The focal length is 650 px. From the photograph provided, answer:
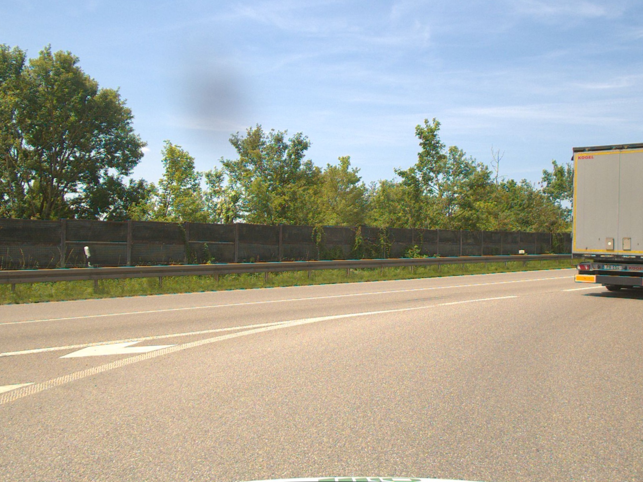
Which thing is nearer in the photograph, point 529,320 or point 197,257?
point 529,320

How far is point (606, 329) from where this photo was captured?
11237 millimetres

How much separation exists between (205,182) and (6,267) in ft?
32.4

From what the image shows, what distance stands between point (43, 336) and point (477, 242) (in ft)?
87.4

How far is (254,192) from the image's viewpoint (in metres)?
25.2

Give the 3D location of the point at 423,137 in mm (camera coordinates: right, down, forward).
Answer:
(6699, -6479, 42507)

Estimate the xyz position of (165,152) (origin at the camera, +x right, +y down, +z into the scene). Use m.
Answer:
(-6.35, -3.43, 26.50)

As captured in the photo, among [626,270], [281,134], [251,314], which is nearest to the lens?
[251,314]

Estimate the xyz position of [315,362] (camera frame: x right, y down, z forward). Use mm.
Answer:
(-74, 1460, 8162)

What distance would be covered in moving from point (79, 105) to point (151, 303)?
52.4ft

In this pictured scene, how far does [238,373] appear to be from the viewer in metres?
7.36

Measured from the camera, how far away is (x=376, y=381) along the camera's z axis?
23.2 ft

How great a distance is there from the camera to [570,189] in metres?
17.4

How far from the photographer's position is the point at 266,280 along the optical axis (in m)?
22.0

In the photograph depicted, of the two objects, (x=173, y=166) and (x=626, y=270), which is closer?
(x=626, y=270)

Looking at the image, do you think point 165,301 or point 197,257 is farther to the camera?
point 197,257

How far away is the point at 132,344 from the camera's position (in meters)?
9.43

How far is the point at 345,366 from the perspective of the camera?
7.87 metres

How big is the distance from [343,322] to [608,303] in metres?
7.82

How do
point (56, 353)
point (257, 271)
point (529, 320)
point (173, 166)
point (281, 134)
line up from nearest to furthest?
point (56, 353) < point (529, 320) < point (257, 271) < point (173, 166) < point (281, 134)

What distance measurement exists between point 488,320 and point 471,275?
55.3ft

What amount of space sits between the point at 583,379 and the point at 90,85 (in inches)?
1029

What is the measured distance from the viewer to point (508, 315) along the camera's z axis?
1309 centimetres
